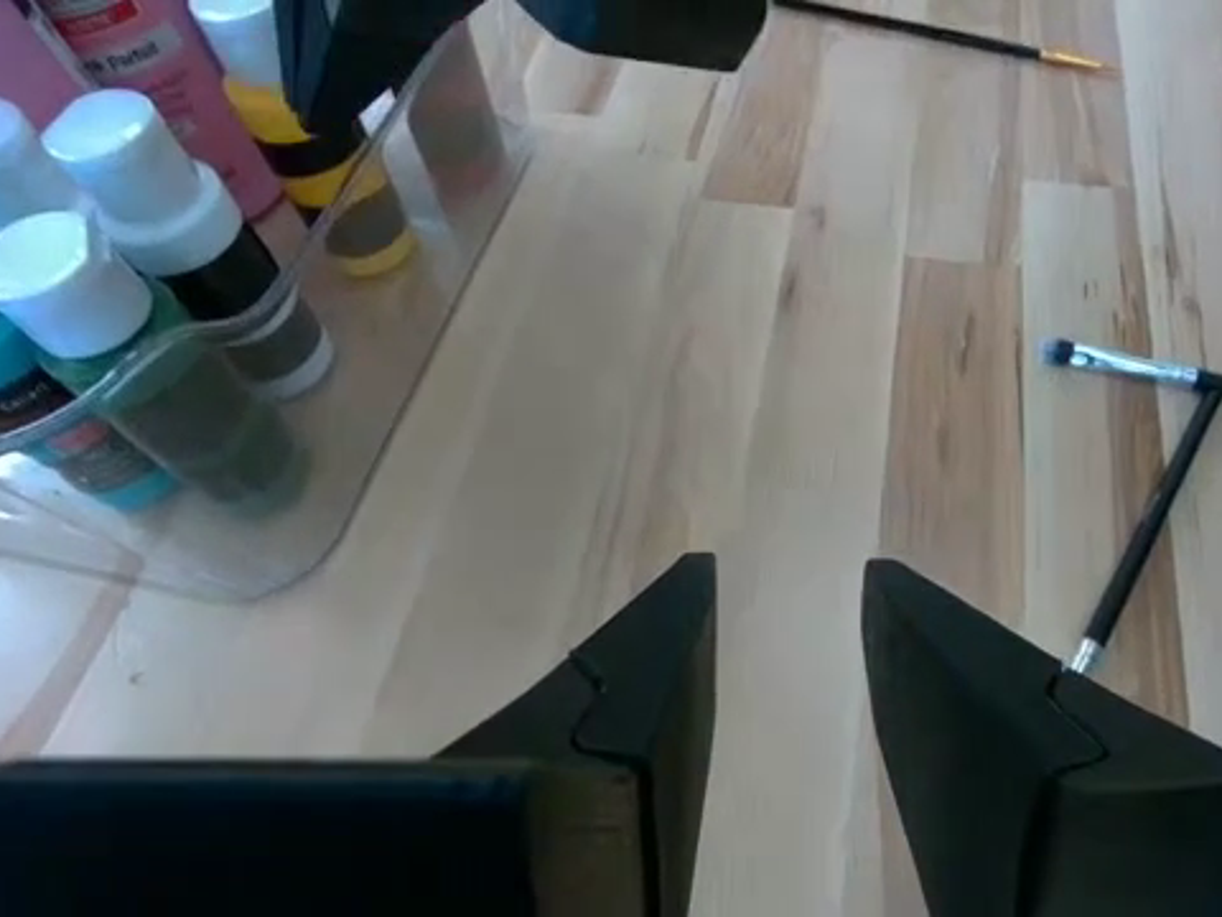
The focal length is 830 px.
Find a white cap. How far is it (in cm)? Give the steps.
Pixel: (52, 278)
Edges: (21, 327), (106, 242)
Apparent size = √((106 - 21)² + (327 - 242)²) = 120 px
Actual size ≈ 2.6 cm
Depth = focal length · actual size / apparent size = 830 · 2.6 / 120 = 18.0 cm
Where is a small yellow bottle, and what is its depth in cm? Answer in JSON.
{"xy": [314, 156], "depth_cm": 26.7}
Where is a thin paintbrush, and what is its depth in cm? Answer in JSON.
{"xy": [968, 42], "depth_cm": 37.5}
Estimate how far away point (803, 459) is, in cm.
26.6
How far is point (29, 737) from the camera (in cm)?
22.8
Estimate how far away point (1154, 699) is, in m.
0.224
